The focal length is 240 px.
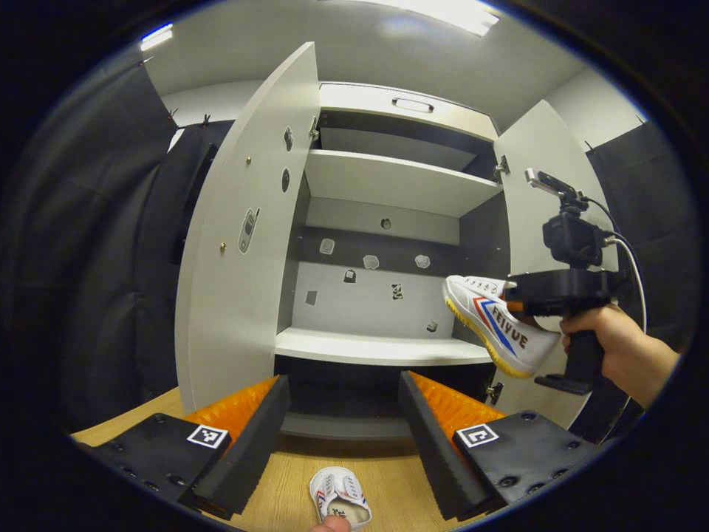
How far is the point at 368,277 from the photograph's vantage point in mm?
658

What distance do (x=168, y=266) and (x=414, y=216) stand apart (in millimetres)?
936

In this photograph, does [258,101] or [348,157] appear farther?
[348,157]

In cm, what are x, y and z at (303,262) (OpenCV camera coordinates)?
(-14.1, -1.1, 64.9)

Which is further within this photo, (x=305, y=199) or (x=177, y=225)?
(x=177, y=225)

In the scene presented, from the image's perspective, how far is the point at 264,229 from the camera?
262 mm

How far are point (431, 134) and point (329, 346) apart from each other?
623 mm

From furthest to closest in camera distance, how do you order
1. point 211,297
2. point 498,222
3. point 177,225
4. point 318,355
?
1. point 177,225
2. point 498,222
3. point 318,355
4. point 211,297

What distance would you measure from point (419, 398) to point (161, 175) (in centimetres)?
114.4

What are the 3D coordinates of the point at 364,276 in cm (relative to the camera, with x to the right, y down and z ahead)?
(2.8, 3.4, 65.7)

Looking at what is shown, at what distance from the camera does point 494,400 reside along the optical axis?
1.081ft

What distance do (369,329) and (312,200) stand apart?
17.95 inches

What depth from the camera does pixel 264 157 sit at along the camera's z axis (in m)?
0.21

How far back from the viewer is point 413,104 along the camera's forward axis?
467 millimetres

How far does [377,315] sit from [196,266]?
571 millimetres

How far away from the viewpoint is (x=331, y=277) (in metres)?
0.65

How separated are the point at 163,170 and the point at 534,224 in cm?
125.1

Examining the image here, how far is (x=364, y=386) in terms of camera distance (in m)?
0.61

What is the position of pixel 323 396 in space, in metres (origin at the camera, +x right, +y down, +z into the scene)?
(-0.074, 0.374, 0.510)

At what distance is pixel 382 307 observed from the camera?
2.149 feet

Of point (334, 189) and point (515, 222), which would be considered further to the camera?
point (334, 189)

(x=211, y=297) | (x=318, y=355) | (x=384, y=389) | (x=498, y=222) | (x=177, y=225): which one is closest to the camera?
(x=211, y=297)

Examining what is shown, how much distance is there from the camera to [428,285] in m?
0.67
